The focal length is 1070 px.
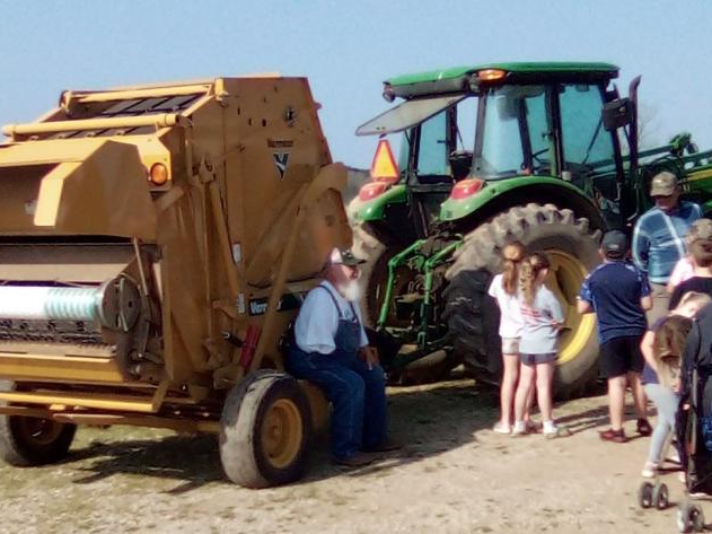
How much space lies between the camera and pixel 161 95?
712 centimetres

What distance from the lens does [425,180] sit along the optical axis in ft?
32.0

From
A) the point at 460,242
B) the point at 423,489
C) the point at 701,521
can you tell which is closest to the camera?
the point at 701,521

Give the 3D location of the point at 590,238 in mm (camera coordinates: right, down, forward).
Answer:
(1878, -226, 8562)

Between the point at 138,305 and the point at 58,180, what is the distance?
980 millimetres

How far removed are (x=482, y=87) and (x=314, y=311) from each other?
2.81 meters

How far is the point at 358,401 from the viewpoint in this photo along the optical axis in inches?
275

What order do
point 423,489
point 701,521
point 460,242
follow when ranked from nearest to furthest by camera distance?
point 701,521 → point 423,489 → point 460,242

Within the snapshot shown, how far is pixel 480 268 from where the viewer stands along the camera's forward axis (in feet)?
26.2

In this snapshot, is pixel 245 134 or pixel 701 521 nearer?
pixel 701 521

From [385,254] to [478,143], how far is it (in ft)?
4.69

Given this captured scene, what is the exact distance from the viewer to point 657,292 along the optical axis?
768cm

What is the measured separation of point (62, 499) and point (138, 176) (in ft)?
6.74

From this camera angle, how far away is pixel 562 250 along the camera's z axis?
8.43m

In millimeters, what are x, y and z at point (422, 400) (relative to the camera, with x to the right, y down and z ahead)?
(555, 1110, 8945)

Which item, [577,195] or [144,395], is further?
[577,195]

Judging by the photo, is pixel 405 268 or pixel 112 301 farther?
pixel 405 268

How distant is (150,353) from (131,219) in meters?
0.83

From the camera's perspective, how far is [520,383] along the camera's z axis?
297 inches

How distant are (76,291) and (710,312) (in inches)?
136

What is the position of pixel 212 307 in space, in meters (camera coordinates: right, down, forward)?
(-0.89, 0.25, 6.67)

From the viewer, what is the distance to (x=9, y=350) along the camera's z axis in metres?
6.49

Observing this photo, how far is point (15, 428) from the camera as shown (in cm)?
724
